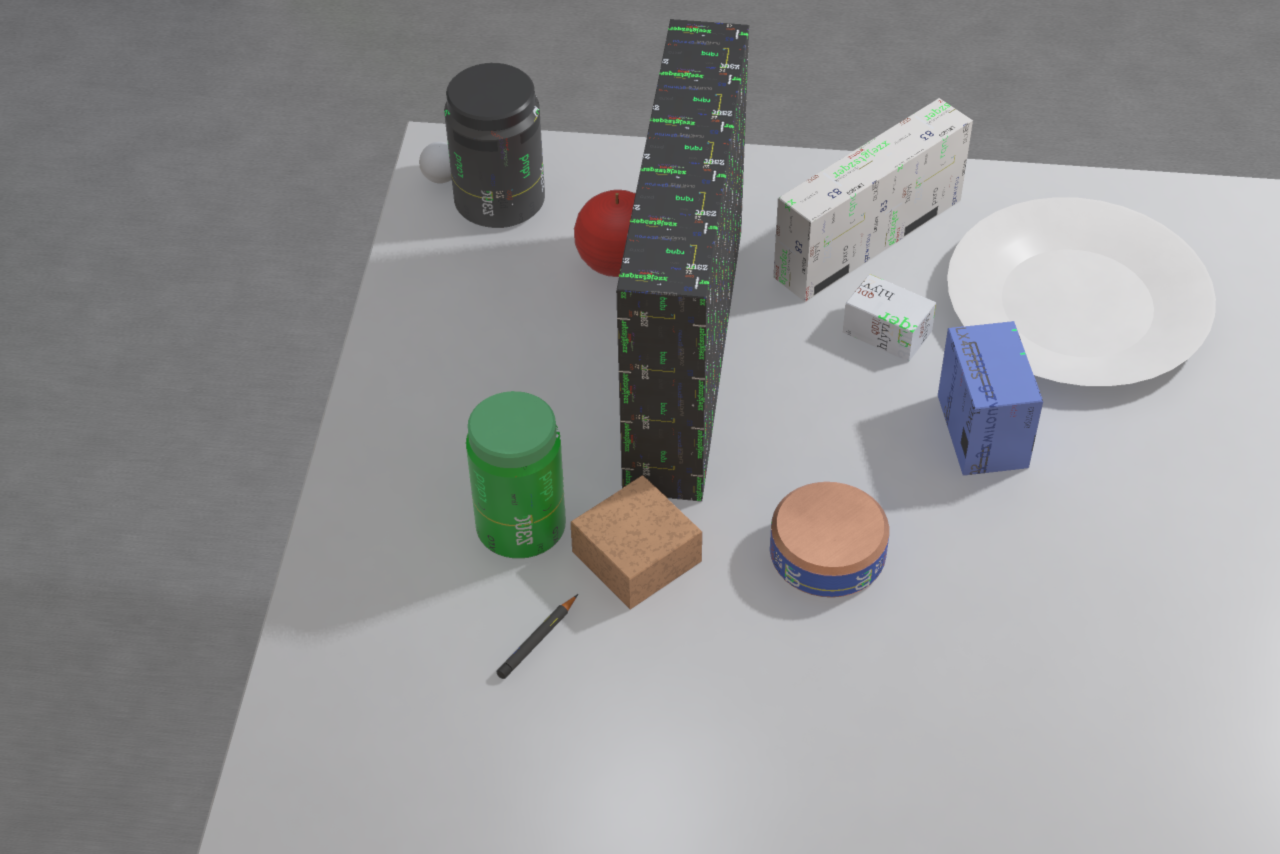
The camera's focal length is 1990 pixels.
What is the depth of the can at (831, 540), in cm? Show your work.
Real size ≈ 8.4 cm
Endpoints: (770, 540), (888, 540)
Apparent size = 888 − 770 = 118 px
Depth = focal length × real size / apparent size = 1990 × 8.4 / 118 = 141.7 cm
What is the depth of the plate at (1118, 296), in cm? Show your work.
Real size ≈ 21.2 cm
Endpoints: (948, 272), (1214, 310)
Apparent size = √((1214 − 948)² + (310 − 272)²) = 269 px
Depth = focal length × real size / apparent size = 1990 × 21.2 / 269 = 156.8 cm
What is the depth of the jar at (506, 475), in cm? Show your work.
Real size ≈ 6.4 cm
Endpoints: (470, 478), (562, 471)
Apparent size = √((562 − 470)² + (478 − 471)²) = 92 px
Depth = focal length × real size / apparent size = 1990 × 6.4 / 92 = 138.4 cm
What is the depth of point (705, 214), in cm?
137.1
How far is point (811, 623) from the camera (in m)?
1.411
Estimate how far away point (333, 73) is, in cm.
282.5
